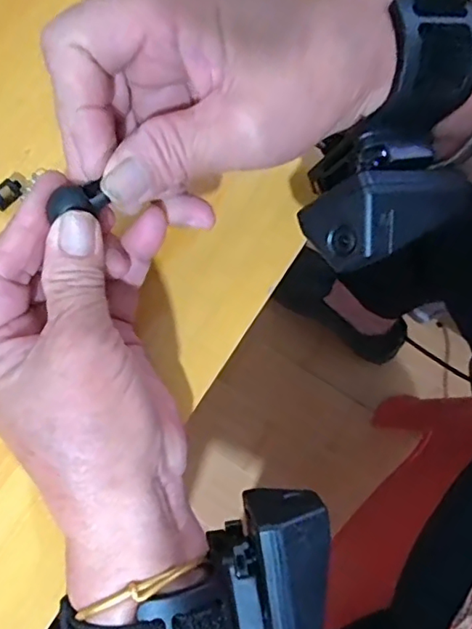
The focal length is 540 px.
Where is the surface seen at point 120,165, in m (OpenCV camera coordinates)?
(-0.038, -0.047, 0.176)

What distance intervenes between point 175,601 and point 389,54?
18.6 centimetres

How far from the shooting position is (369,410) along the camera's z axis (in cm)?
75.2

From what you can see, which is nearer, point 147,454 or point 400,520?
point 147,454

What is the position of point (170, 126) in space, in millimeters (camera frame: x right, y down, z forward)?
(-22, -58, 174)

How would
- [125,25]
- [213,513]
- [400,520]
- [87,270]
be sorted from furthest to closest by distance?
[213,513], [400,520], [87,270], [125,25]

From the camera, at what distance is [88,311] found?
170 mm

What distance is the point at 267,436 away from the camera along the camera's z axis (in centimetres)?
72.4

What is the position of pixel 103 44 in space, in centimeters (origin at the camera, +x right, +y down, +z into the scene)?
(-3.9, -7.7, 15.9)

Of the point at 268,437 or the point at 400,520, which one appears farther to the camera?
the point at 268,437

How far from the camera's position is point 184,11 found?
159 mm

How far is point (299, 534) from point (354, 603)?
309 mm

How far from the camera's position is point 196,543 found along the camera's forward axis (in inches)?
7.46

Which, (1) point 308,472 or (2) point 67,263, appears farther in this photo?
(1) point 308,472

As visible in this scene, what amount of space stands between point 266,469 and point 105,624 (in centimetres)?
56.0

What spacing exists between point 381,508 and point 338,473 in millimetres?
214

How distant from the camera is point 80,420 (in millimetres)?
157

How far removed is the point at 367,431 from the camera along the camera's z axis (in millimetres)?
743

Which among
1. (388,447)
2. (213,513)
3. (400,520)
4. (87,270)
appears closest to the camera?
(87,270)

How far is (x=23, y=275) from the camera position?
18.4 centimetres

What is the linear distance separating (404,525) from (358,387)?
0.907 feet

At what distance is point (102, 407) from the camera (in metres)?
0.160

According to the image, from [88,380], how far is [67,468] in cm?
2.8
